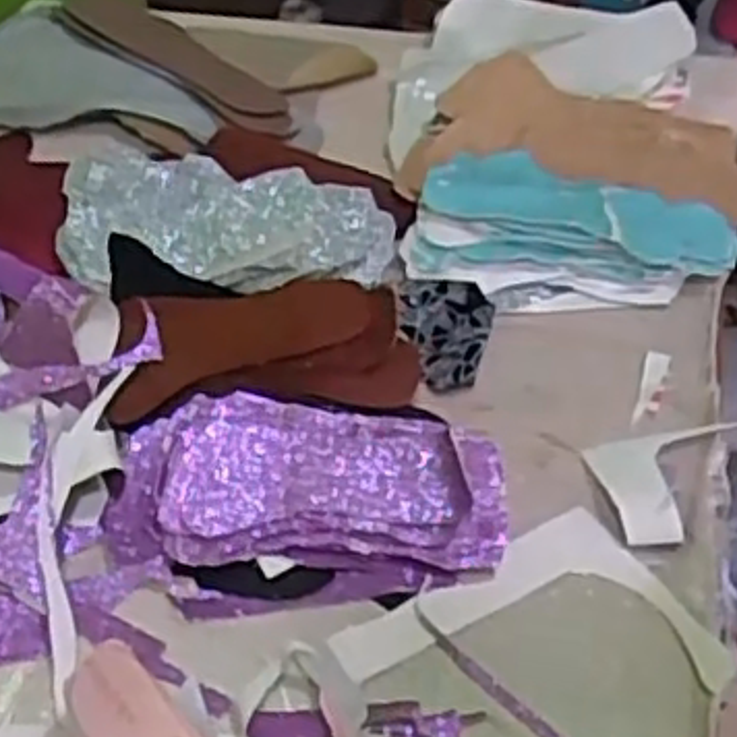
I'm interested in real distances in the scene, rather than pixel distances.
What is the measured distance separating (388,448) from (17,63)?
506 mm

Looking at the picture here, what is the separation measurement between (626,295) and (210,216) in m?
0.28

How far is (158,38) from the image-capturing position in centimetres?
97.7

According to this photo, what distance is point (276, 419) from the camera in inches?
27.10

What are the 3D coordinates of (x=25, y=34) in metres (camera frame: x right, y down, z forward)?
(-0.287, -0.281, 0.985)

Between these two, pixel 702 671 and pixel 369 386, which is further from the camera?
pixel 369 386

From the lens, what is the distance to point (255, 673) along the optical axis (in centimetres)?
60.9

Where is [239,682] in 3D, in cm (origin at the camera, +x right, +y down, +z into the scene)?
(-6.6, 15.8, 60.9)

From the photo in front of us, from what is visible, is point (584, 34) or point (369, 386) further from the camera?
point (584, 34)

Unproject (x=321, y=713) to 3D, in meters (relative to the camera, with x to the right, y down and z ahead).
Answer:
(-0.024, 0.167, 0.590)

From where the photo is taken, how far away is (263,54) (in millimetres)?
955

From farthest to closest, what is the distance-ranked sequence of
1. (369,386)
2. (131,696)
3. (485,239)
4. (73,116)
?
1. (73,116)
2. (485,239)
3. (369,386)
4. (131,696)

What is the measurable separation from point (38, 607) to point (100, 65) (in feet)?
1.61

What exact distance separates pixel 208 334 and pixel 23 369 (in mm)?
110

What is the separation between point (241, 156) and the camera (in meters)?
0.88

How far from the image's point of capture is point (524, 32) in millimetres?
942

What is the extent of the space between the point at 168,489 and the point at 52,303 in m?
0.13

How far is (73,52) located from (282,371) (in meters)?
0.40

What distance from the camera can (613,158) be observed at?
2.809 feet

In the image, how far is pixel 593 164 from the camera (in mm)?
852

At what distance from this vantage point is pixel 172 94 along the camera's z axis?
914 millimetres

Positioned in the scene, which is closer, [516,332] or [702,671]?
[702,671]

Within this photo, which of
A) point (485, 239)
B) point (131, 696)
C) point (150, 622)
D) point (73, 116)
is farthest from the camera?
point (73, 116)
